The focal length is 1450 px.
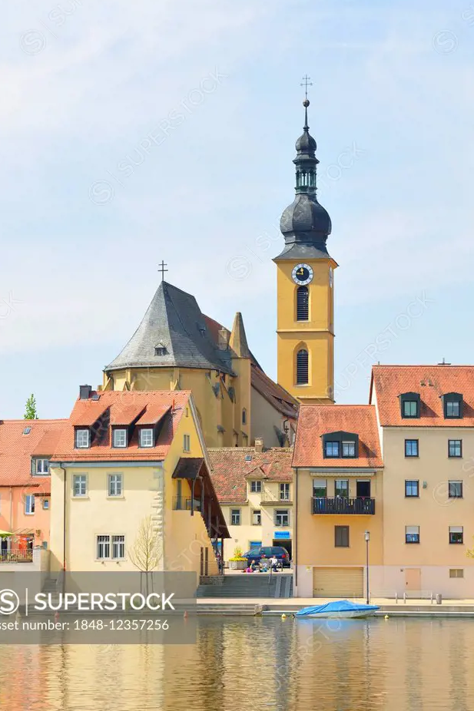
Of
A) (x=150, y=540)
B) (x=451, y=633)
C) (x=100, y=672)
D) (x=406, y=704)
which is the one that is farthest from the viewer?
(x=150, y=540)

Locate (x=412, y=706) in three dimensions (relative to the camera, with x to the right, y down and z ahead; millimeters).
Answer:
(4994, 10001, 41381)

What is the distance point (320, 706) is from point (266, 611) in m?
31.5

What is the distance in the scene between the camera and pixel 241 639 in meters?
60.3

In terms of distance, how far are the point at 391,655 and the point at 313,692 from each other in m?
10.7

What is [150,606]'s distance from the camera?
250 feet

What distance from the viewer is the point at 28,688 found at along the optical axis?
4545cm

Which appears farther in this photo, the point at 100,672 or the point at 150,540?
the point at 150,540

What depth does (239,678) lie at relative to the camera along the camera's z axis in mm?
47492

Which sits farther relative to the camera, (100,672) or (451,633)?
(451,633)

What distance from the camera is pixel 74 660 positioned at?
53.4 meters

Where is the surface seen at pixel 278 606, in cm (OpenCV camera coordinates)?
(213, 1288, 7452)

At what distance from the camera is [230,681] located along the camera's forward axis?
46.6 metres

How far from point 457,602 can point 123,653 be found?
27.7 m

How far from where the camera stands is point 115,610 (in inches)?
2975

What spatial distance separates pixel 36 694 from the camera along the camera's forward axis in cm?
4395

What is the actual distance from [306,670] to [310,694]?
19.6 ft

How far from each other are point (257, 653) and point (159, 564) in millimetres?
25151

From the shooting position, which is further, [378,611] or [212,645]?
[378,611]

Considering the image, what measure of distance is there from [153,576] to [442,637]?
2230cm

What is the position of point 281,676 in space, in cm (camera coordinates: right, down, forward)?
(147, 1059, 4778)

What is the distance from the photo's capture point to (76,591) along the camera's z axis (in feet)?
261

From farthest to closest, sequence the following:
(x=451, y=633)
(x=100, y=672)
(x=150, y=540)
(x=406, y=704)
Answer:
(x=150, y=540)
(x=451, y=633)
(x=100, y=672)
(x=406, y=704)
